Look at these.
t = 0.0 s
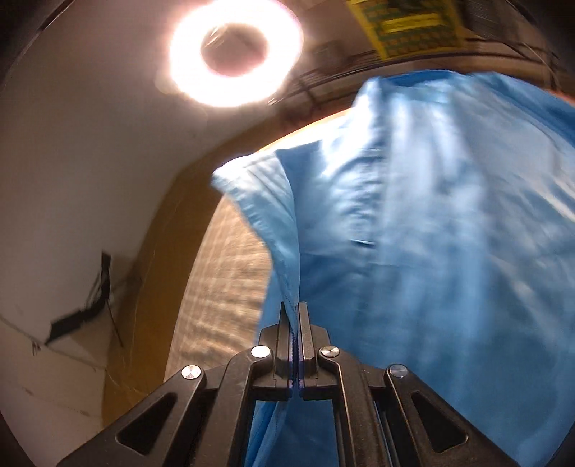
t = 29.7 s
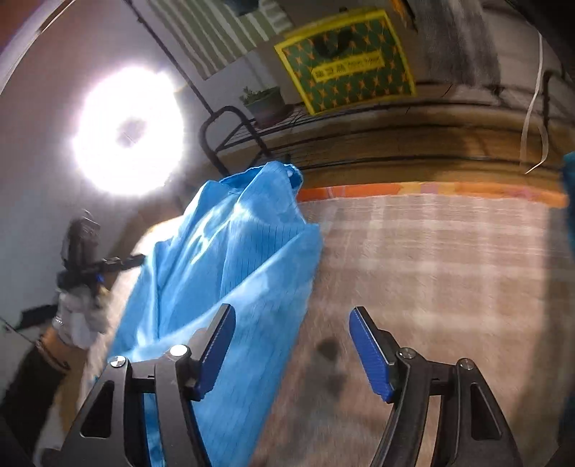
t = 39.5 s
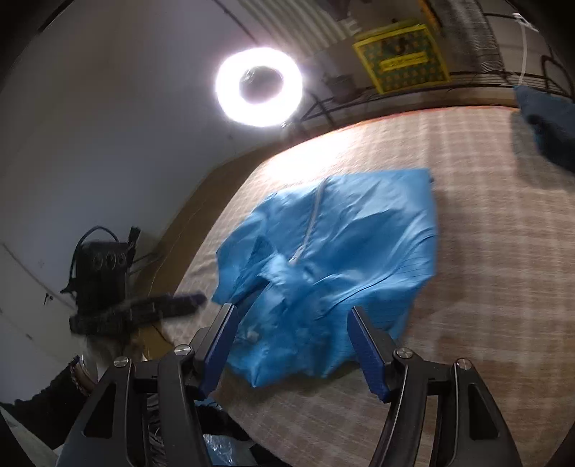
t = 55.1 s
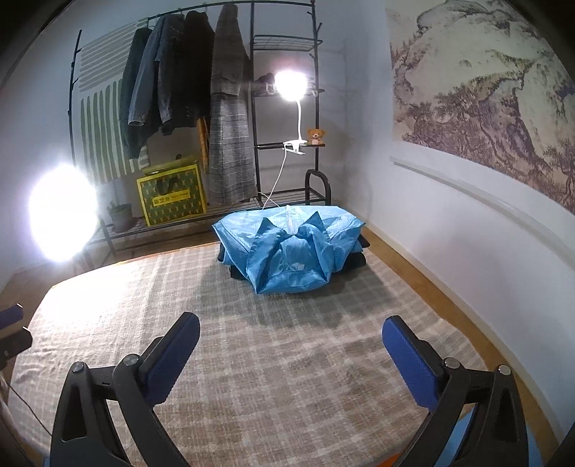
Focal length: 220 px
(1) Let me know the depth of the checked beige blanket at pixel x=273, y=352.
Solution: I'd estimate 12.8 inches.
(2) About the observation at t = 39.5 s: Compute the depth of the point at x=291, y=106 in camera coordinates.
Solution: 25.8 inches.
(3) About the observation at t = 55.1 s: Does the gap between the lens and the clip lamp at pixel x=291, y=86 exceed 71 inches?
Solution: no
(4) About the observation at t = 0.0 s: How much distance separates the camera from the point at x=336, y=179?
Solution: That's 10.4 inches.
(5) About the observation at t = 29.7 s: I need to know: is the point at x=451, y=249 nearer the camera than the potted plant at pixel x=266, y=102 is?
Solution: yes
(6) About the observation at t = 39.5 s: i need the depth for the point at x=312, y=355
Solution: The camera is 7.7 inches from the point at x=312, y=355.
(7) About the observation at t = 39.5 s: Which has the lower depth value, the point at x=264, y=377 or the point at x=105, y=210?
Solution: The point at x=264, y=377.
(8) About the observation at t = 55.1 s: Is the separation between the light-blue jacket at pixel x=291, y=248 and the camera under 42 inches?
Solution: yes
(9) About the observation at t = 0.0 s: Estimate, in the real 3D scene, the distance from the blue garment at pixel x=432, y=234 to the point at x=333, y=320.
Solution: Around 4.7 inches.
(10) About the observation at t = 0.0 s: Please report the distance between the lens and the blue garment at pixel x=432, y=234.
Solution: About 6.8 inches from the camera.
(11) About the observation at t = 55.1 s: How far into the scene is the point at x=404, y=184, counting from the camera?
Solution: It's about 43.0 inches away.
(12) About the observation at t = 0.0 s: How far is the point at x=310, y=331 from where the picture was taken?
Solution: 3.7 inches, roughly.
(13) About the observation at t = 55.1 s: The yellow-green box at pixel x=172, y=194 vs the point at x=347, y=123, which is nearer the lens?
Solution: Closer: the yellow-green box at pixel x=172, y=194
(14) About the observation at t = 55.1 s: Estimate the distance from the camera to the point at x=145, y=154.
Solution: It's 36.6 inches away.
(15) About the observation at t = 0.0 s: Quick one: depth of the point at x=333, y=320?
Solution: About 7.4 inches from the camera.
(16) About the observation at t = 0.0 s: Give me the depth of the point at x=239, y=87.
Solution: Estimated at 15.8 inches.
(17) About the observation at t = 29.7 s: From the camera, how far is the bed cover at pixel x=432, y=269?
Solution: It's roughly 5.9 inches from the lens.
